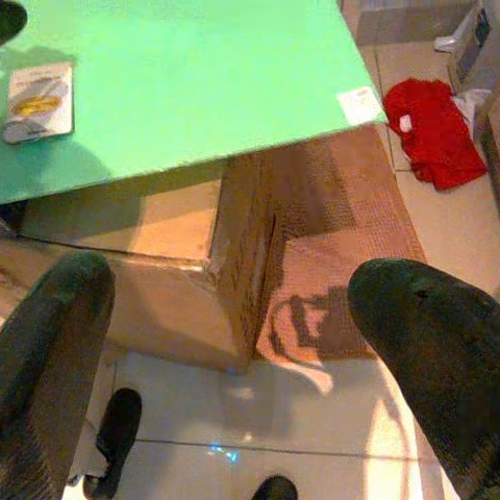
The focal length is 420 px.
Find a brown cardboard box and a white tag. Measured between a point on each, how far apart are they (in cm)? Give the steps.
Brown cardboard box: pixel (181, 234), depth ~ 30.7 cm
White tag: pixel (359, 104), depth ~ 27.7 cm
Offset across the image ~ 14.8 cm
Depth offset = 30.7 - 27.7 = 3.0 cm
Distance = sqrt(offset across the image**2 + depth offset**2) = sqrt(14.8**2 + 3.0**2) = 15.1 cm
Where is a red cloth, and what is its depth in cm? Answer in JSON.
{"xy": [439, 146], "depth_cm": 79.1}
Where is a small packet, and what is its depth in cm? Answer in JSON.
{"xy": [41, 91], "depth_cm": 32.5}
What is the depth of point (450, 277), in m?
0.079
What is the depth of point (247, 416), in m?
0.691
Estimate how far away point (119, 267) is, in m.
0.324
